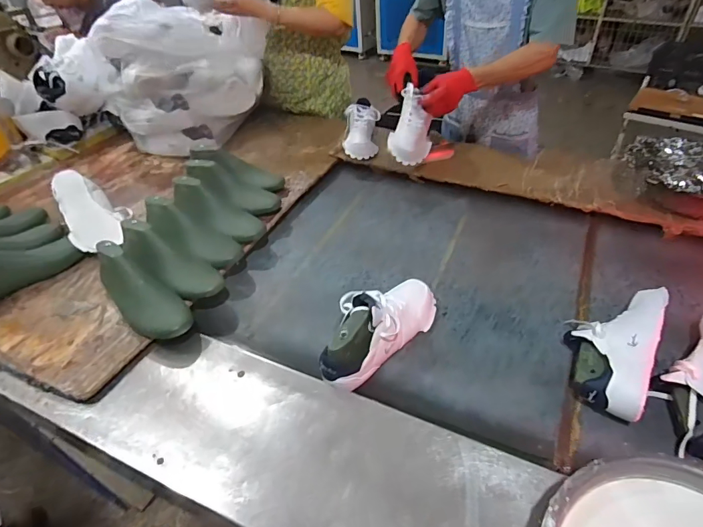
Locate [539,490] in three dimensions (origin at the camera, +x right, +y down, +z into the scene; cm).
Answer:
(26.0, 31.4, 54.6)

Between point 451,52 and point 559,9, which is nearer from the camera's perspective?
point 559,9

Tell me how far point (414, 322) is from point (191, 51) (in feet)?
3.655

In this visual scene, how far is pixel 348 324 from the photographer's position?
28.32 inches

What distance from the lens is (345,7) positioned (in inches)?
54.32

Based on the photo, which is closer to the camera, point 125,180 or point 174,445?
point 174,445

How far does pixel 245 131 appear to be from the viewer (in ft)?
5.207

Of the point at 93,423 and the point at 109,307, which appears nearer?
the point at 93,423

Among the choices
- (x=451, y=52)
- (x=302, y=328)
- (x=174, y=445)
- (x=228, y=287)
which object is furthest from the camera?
(x=451, y=52)

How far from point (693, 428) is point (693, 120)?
1574mm

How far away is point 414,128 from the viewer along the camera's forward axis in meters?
1.145

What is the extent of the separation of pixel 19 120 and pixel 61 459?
1.059 m

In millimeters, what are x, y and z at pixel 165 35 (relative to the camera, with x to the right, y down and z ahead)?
(-538, -670, 1272)

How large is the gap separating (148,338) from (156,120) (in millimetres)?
811

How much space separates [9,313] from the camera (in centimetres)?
89.7

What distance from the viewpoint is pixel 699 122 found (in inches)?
60.67

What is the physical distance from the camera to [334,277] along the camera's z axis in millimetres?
964

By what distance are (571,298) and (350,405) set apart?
0.527 m

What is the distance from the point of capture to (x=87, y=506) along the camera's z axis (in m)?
1.258

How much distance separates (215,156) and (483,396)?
93.6 centimetres

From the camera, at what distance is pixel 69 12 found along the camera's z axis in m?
1.983

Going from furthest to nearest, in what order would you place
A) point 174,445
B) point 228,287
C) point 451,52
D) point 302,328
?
point 451,52 → point 228,287 → point 302,328 → point 174,445

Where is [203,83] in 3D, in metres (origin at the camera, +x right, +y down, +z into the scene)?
(-0.482, -0.594, 1.422)
